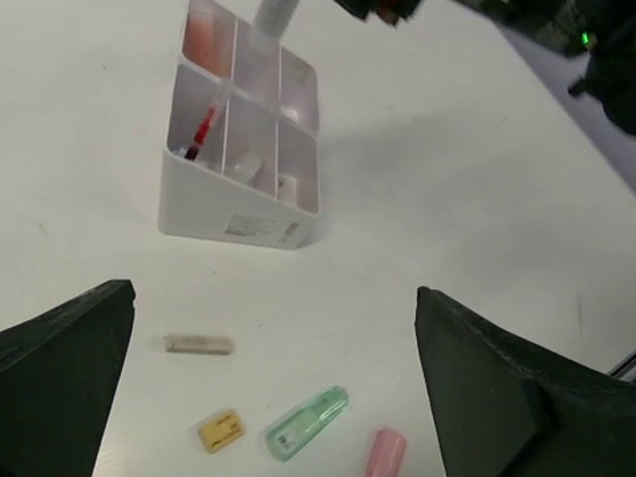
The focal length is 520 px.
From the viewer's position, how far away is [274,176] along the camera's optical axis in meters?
0.456

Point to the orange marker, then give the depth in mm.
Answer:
(280, 4), 354 mm

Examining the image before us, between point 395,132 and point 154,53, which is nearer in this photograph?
point 154,53

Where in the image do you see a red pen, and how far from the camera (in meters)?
[202, 130], 0.457 meters

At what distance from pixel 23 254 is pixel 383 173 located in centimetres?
39.0

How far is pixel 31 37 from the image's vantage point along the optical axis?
54.7cm

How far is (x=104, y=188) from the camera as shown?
1.627 ft

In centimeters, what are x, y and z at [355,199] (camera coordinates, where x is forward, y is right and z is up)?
(59.0, 4.1, 4.3)

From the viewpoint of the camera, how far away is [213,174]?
40.5 centimetres

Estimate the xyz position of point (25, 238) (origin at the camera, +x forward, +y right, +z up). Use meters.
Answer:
(0.449, -0.260, 0.000)

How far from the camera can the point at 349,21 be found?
2.397 ft

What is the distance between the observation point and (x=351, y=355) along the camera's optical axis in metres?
0.502

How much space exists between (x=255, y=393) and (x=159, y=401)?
0.082 metres

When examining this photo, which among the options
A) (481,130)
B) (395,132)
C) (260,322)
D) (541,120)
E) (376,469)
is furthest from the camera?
(541,120)

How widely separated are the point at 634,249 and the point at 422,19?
1.441ft

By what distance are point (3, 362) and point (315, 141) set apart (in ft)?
1.471

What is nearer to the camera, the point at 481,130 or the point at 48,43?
the point at 48,43

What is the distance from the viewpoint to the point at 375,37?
0.734 metres

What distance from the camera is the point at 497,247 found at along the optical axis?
627 millimetres
